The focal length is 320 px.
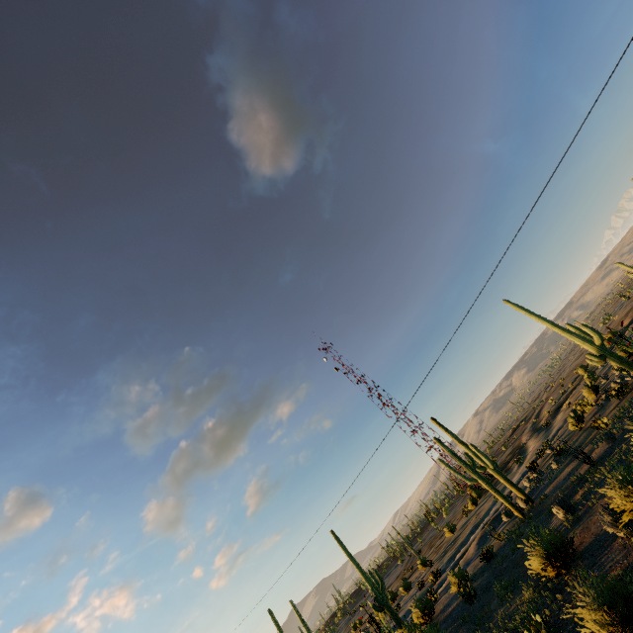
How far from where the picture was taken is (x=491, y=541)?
2839 cm

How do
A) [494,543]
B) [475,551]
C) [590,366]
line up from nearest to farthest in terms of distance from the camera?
[494,543] < [475,551] < [590,366]

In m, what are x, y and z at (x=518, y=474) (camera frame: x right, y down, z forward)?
(29.42, 22.94, 46.03)

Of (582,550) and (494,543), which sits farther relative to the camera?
(494,543)

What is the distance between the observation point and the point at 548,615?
12.2 metres

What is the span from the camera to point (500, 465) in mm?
79750

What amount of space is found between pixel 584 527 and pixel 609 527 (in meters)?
3.86

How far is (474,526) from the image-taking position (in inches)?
1741

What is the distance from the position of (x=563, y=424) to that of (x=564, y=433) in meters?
11.8

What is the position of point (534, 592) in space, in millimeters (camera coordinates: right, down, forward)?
(10024, 12706, 14547)

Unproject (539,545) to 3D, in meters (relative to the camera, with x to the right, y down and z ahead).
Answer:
(9.61, 9.87, 13.64)

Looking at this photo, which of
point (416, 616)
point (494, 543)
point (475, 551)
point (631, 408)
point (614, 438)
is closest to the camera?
point (614, 438)

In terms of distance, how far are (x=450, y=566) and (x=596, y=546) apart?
30.5m

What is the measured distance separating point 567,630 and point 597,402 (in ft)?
107

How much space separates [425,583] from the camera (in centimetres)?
4228

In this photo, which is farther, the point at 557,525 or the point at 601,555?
the point at 557,525

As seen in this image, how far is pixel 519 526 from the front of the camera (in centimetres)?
2400

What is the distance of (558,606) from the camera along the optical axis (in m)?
12.0

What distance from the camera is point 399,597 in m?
59.2

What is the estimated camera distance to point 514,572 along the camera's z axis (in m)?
18.5

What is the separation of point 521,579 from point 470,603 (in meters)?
5.61

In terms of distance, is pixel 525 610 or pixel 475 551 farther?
pixel 475 551

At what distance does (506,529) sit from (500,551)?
1.95 m
